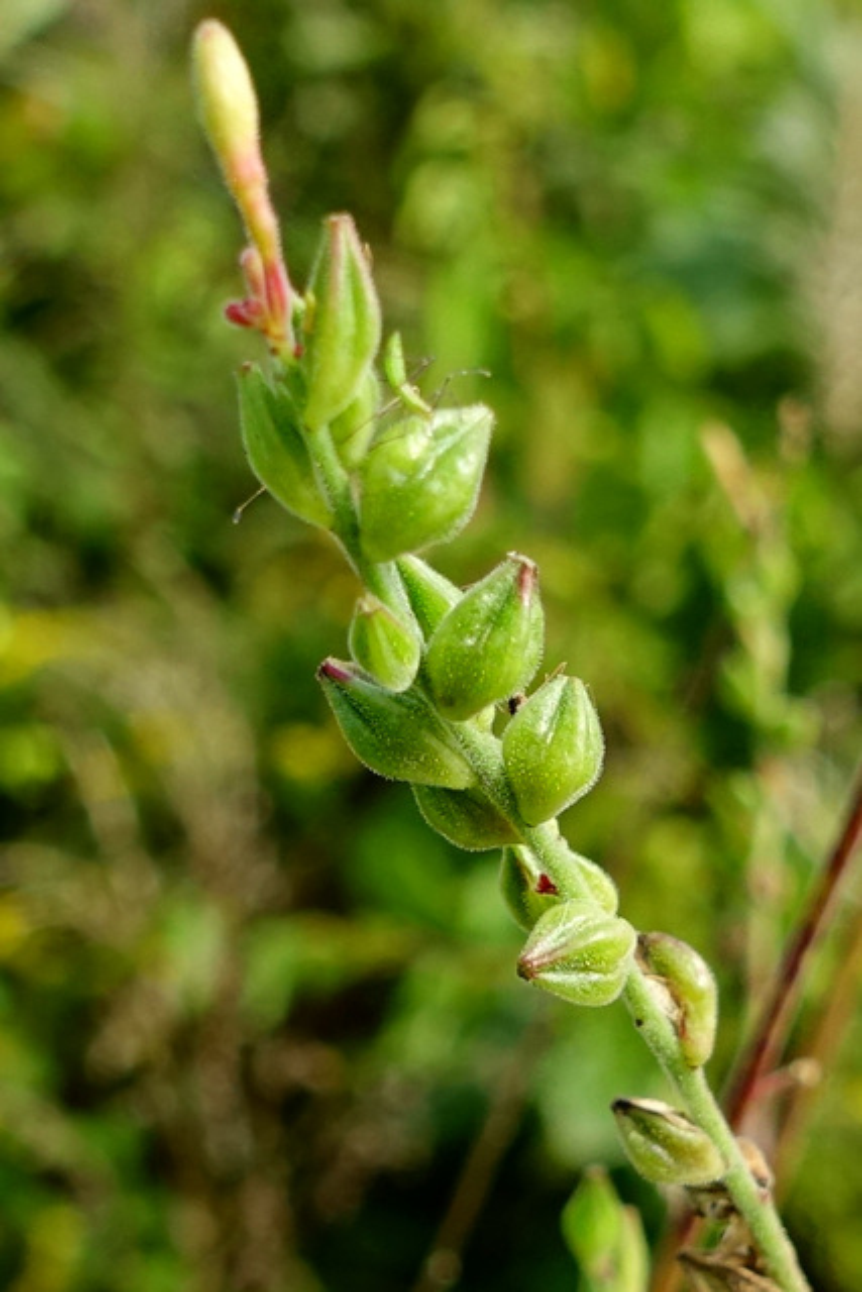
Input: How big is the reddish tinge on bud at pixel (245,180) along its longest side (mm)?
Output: 13 mm.
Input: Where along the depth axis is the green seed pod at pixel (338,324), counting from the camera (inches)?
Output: Maybe 3.4 in.
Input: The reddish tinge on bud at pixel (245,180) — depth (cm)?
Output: The camera is 8.8 cm from the reddish tinge on bud at pixel (245,180).
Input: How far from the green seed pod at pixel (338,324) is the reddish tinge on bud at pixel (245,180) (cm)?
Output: About 0.7 cm.
